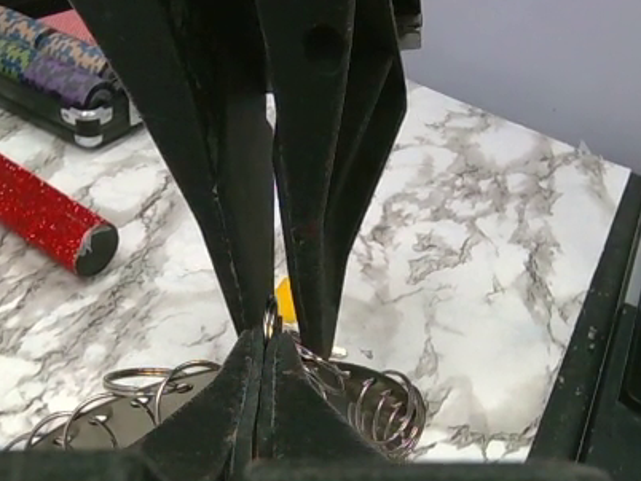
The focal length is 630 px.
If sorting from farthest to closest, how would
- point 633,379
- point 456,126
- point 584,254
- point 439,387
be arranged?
point 456,126 > point 584,254 > point 633,379 > point 439,387

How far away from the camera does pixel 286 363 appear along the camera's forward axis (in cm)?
12.0

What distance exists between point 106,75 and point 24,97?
0.068 m

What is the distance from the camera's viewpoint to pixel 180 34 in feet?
0.404

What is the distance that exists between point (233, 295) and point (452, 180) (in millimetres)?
449

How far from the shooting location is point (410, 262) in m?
0.470

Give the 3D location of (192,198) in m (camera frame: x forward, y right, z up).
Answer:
(0.143, -0.029, 0.010)

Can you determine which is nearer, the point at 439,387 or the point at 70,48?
the point at 439,387

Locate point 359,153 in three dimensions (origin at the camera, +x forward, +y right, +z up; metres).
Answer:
(0.158, 0.010, 0.022)

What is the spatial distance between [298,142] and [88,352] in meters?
0.266

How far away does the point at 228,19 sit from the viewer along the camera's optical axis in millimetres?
146

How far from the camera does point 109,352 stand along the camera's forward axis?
35.0cm

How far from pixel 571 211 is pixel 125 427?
1.427ft

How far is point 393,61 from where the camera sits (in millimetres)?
152

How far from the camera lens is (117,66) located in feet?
0.411

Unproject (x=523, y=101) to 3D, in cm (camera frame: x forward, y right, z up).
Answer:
(73.2, 23.3, 15.9)

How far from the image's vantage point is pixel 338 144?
0.472ft

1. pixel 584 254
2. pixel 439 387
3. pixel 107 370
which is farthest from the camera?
pixel 584 254

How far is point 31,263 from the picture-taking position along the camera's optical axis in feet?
1.285

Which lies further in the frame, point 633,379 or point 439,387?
point 633,379

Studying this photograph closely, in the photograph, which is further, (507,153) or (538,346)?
(507,153)

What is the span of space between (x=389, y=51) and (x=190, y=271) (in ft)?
0.972

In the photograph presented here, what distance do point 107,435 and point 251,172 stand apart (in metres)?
0.210
